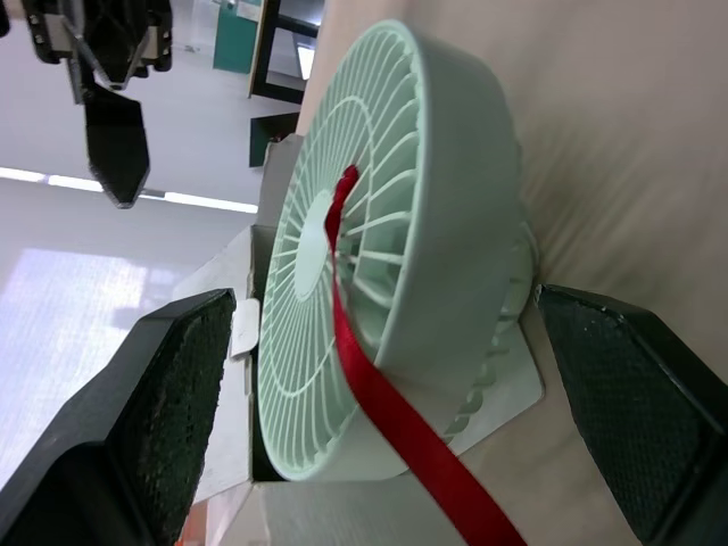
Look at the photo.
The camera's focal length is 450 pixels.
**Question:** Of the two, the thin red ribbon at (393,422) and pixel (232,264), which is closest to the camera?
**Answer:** The thin red ribbon at (393,422).

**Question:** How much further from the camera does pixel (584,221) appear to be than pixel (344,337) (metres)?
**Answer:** 0.040 metres.

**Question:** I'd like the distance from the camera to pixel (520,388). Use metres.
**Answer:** 0.154 metres.

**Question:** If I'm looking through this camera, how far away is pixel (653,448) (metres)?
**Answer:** 0.066 metres.

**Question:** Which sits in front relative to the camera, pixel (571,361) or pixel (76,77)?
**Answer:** Pixel (571,361).

